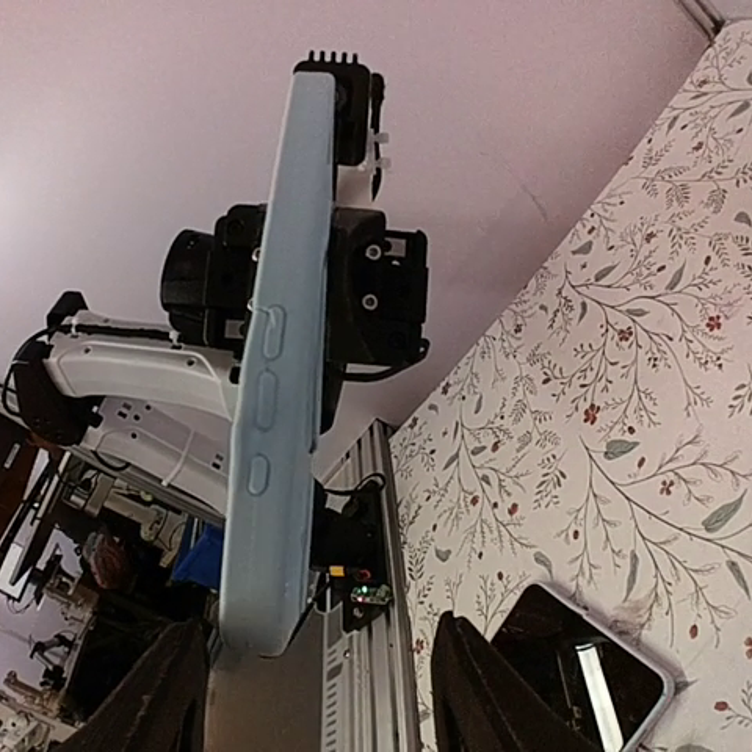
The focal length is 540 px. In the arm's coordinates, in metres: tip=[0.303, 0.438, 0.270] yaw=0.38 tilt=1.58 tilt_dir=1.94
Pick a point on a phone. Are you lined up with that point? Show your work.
Phone: at (608, 690)
Spot straight below the gripper: (317, 647)
Error right in the picture ≈ -0.054 m (measured in the arm's xy plane; from this camera angle, the point appears right of the landing spot)
Error up in the picture ≈ 0.080 m (measured in the arm's xy plane; from this camera angle, the point appears below the landing spot)
Picture right, in the arm's axes = (cos(yaw), sin(yaw)) = (cos(0.38), sin(0.38)) = (0.929, 0.371)
Picture up, in the arm's axes = (-sin(yaw), cos(yaw)) = (-0.371, 0.929)
Move = error right × picture right + error up × picture up = -0.054 × (0.929, 0.371) + 0.080 × (-0.371, 0.929) = (-0.080, 0.054) m
Goal = tip + move = (0.303, 0.438) + (-0.080, 0.054) = (0.223, 0.492) m
Length of the move = √((-0.080)² + 0.054²) = 0.097 m
Lined up (within 0.02 m)? 0.097 ≥ 0.02, so no
